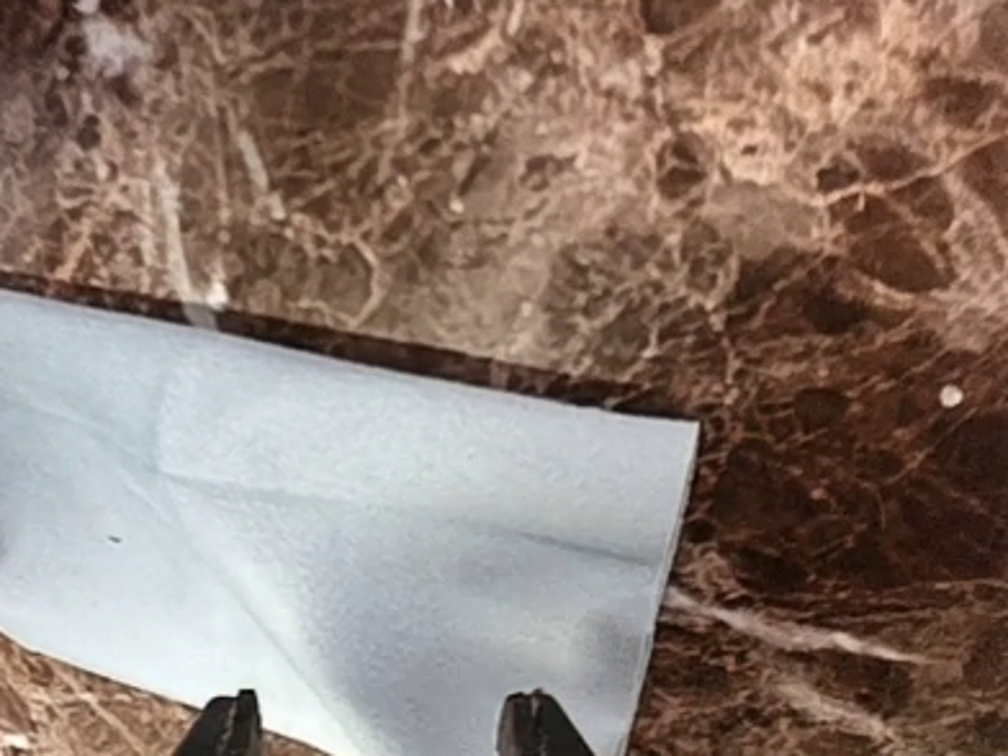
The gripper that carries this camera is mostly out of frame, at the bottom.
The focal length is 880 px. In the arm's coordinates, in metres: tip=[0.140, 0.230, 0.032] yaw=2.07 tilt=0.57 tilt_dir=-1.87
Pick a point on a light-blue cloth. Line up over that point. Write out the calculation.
Light-blue cloth: pixel (191, 515)
Where the gripper would land: (445, 659)
Offset right in the picture ~ -0.040 m
Offset up in the picture ~ 0.016 m
Picture right, in the arm's axes = (cos(yaw), sin(yaw)) = (cos(2.07), sin(2.07)) = (-0.479, 0.878)
Picture up, in the arm's axes = (-sin(yaw), cos(yaw)) = (-0.878, -0.479)
Move = offset right * picture right + offset up * picture up = -0.040 * (-0.479, 0.878) + 0.016 * (-0.878, -0.479) = (0.005, -0.043) m
Target = tip + move = (0.140, 0.230) + (0.005, -0.043) = (0.145, 0.187) m
Length of the move = sqrt(0.005**2 + (-0.043)**2) = 0.043 m
Lined up already (within 0.02 m)? 0.043 >= 0.02, so no
